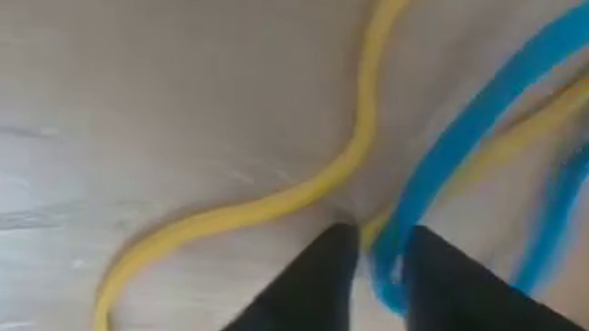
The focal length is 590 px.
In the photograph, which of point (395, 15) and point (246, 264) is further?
point (246, 264)

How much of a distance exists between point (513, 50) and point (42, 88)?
0.06 metres

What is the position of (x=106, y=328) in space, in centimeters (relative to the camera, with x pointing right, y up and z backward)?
(-3.0, -2.6, -9.6)

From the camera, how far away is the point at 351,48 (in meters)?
0.07

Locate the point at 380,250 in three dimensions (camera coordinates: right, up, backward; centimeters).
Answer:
(1.5, -1.4, -10.0)

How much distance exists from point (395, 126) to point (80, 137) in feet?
0.14

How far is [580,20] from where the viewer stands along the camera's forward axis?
0.08m

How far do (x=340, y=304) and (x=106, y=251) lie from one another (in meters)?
0.04

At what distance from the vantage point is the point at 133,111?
73mm

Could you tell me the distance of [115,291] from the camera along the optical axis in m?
0.09

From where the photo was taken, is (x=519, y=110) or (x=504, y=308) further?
(x=519, y=110)

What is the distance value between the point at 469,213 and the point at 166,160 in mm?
52

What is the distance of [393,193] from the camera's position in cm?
9.2

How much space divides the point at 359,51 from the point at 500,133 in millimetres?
31

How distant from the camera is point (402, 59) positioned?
73 mm

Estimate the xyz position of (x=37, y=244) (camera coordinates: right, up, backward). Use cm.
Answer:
(-3.5, -1.1, -8.3)

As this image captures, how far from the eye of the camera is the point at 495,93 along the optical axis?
82mm

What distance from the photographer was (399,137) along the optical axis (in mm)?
83

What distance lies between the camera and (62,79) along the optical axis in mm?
68
